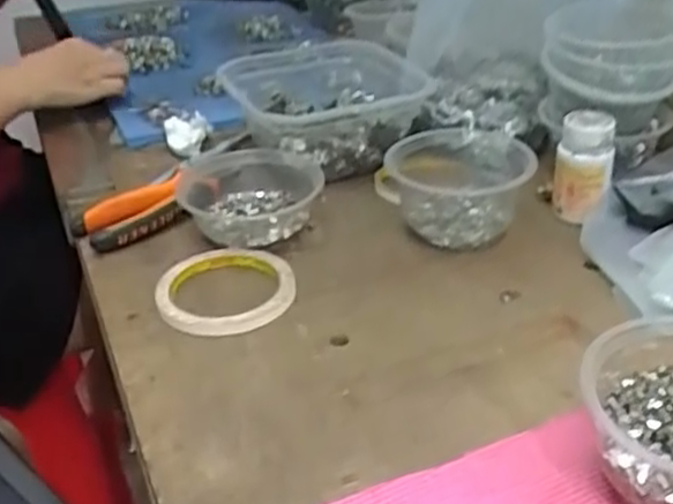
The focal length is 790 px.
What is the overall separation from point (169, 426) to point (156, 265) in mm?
169

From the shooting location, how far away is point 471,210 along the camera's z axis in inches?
25.04

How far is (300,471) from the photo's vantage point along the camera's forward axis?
1.439ft

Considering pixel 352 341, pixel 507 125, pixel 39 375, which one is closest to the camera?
pixel 352 341

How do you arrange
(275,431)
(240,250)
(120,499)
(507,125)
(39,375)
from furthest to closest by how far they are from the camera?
(120,499) → (39,375) → (507,125) → (240,250) → (275,431)

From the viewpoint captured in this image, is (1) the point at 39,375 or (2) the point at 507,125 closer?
(2) the point at 507,125

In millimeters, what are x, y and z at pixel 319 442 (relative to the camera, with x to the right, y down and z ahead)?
(-10, 109, 456)

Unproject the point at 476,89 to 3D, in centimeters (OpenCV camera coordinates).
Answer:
(13.4, -15.7, 75.9)

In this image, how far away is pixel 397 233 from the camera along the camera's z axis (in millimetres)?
637

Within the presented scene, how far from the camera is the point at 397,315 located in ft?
1.79

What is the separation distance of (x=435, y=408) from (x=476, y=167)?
0.33 meters

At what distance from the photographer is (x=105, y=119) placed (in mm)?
858

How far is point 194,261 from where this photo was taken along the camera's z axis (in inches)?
23.87

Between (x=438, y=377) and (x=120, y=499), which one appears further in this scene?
(x=120, y=499)

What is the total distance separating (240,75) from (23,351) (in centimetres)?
49.6

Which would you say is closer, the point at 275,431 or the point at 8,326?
the point at 275,431

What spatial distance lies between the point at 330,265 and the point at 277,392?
0.16 metres

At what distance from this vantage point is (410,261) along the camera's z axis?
0.61 meters

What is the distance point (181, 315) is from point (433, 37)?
39.0 cm

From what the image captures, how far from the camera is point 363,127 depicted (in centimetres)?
70.2

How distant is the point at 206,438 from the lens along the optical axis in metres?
0.46

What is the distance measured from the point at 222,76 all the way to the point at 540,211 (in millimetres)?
335

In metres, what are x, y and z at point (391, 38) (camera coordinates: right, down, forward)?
(0.067, -0.258, 0.958)
